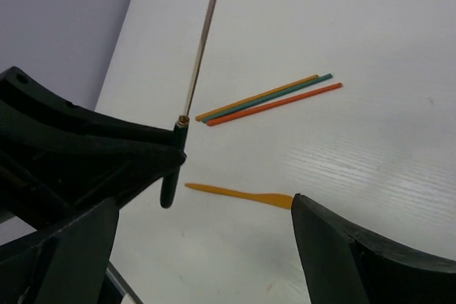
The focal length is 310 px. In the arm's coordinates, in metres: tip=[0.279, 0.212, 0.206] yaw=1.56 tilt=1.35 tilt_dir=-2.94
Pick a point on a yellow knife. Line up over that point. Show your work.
Yellow knife: pixel (279, 200)
Going straight down, the gripper lands at: (355, 240)
Offset right in the image ~ -0.071 m
Offset up in the image ~ 0.049 m
Image right, in the arm's axes = (cos(yaw), sin(yaw)) = (cos(1.56), sin(1.56)) = (0.011, 1.000)
Image up, in the arm's axes = (-sin(yaw), cos(yaw)) = (-1.000, 0.011)
Move = offset right * image right + offset up * image up = -0.071 * (0.011, 1.000) + 0.049 * (-1.000, 0.011) = (-0.050, -0.070) m
Target = tip + move = (0.279, 0.212) + (-0.050, -0.070) = (0.229, 0.142) m
Length of the move = sqrt((-0.050)**2 + (-0.070)**2) = 0.086 m
Already lined up (within 0.02 m)? 0.086 >= 0.02, so no
